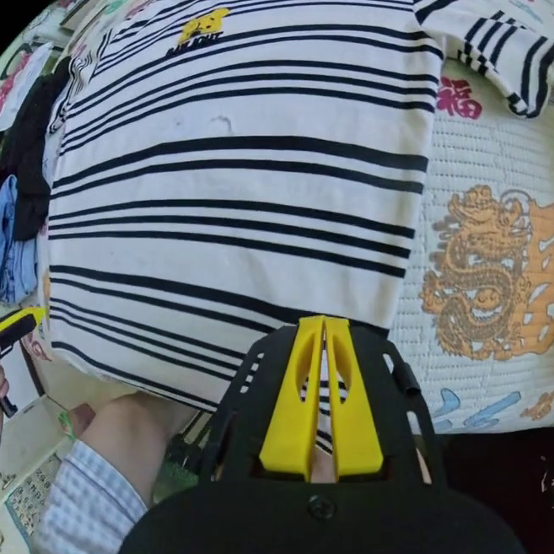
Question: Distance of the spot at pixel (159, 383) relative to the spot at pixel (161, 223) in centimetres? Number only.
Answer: 19.6

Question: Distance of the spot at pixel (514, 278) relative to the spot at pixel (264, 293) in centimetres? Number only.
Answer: 23.8

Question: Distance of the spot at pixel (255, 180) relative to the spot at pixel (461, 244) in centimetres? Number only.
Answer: 18.5

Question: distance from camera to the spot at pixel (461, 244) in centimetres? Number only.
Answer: 16.4

